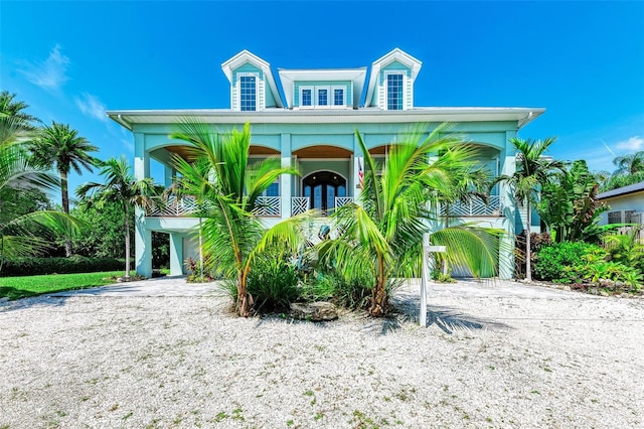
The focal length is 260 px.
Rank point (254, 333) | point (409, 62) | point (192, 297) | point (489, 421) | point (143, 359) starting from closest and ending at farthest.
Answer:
point (489, 421) → point (143, 359) → point (254, 333) → point (192, 297) → point (409, 62)

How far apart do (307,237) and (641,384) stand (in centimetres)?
479

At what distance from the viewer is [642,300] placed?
22.9 ft

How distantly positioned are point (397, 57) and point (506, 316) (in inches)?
480

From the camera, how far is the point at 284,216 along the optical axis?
10.9 m

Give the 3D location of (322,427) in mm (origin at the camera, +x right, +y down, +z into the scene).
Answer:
(4, 1843, 2238)

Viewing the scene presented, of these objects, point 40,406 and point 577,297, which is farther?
point 577,297

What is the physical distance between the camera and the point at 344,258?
4.43m

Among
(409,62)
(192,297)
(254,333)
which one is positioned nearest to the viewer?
(254,333)

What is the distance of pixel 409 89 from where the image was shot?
12.8 m

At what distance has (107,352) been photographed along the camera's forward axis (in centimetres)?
367

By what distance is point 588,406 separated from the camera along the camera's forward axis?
2.54 meters

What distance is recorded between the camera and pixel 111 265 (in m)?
18.1

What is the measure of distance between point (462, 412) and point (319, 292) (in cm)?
341

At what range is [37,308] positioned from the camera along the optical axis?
5980mm

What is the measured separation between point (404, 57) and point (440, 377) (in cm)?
1387

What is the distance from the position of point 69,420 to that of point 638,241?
16.5m

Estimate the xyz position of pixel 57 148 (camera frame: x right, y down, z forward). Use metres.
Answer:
(-16.35, -4.08, 16.00)

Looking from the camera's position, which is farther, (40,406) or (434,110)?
(434,110)

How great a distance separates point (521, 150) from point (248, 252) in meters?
10.4

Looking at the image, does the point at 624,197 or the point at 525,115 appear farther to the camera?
the point at 624,197

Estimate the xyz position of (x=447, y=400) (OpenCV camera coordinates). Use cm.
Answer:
(127, 188, 261)

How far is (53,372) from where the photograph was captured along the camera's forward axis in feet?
10.4
